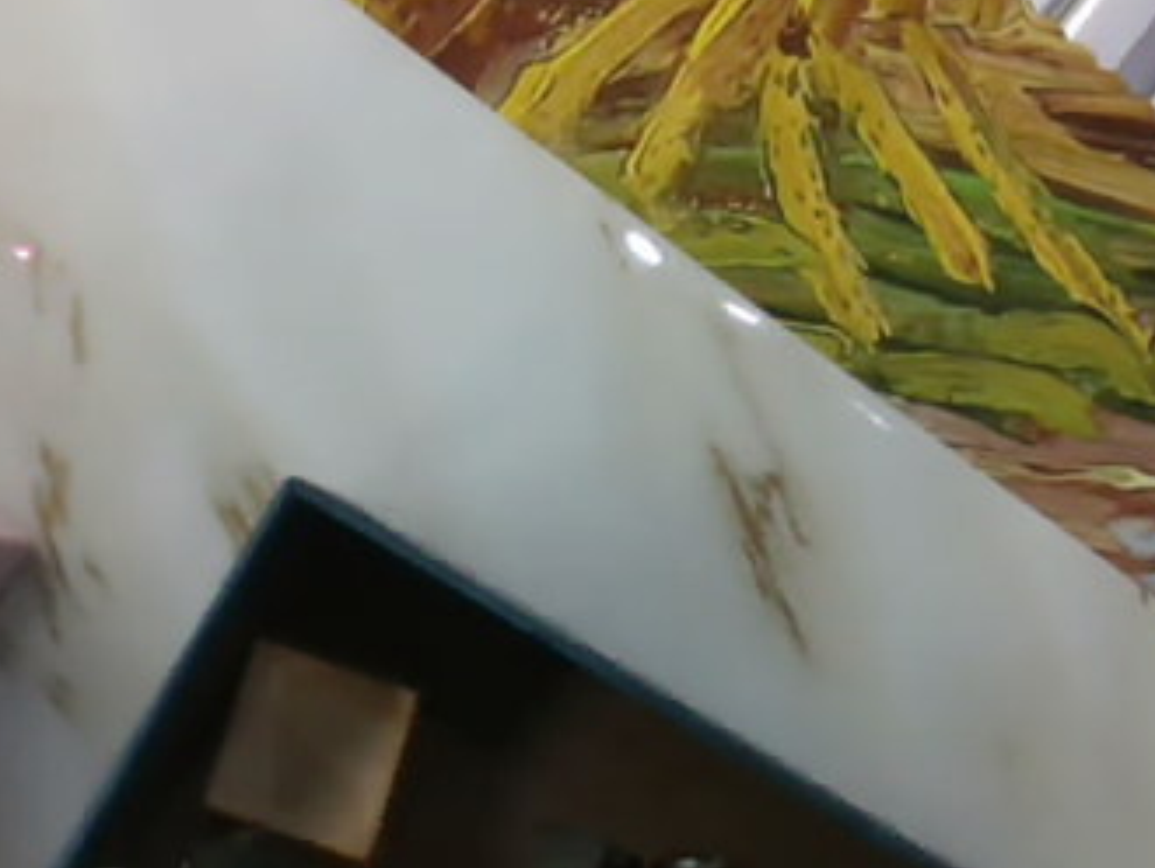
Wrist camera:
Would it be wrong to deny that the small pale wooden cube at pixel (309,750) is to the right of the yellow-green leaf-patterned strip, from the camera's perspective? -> no
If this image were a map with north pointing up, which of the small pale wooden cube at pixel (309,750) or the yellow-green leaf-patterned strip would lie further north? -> the yellow-green leaf-patterned strip
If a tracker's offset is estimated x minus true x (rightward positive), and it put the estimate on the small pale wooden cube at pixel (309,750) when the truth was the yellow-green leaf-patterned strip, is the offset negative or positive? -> negative
